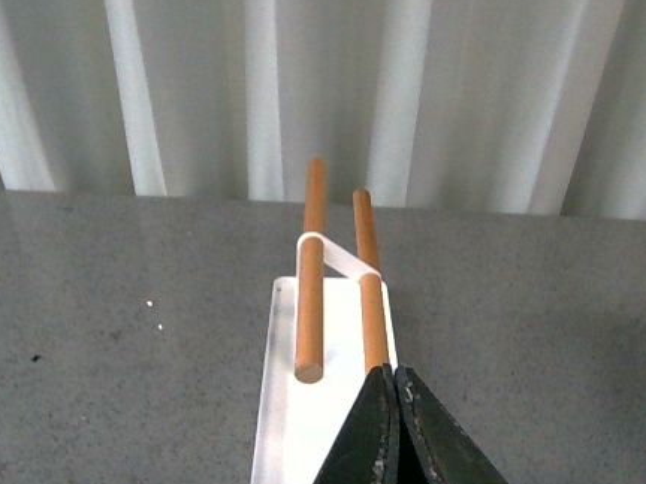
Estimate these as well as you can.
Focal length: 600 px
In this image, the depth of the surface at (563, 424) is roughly 0.437 metres.
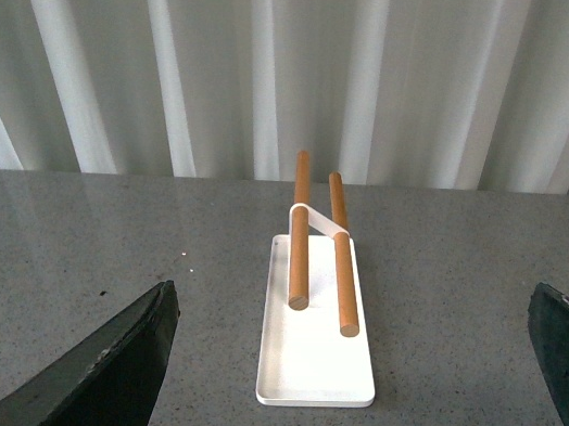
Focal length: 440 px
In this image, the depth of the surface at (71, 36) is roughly 0.616 metres.
